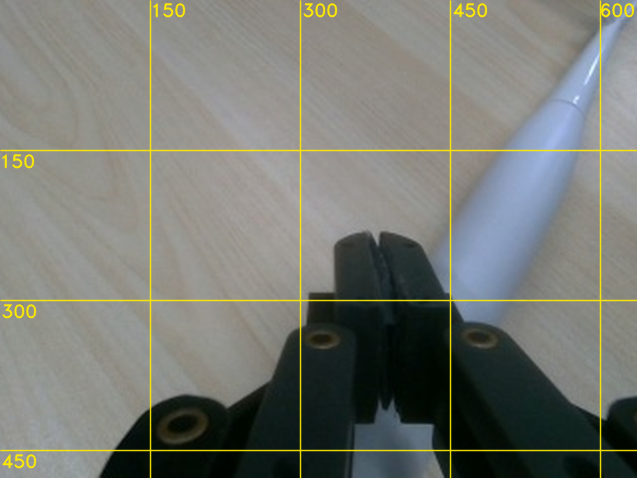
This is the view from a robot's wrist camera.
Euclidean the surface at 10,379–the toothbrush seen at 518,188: 16.6 cm
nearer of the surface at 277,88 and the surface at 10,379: the surface at 10,379
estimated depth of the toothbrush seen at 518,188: 14.2 cm
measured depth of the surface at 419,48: 17.8 cm
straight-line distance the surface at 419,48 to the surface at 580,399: 14.1 cm
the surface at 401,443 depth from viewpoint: 9.3 cm
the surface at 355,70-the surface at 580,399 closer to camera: the surface at 580,399
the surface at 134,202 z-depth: 15.1 cm
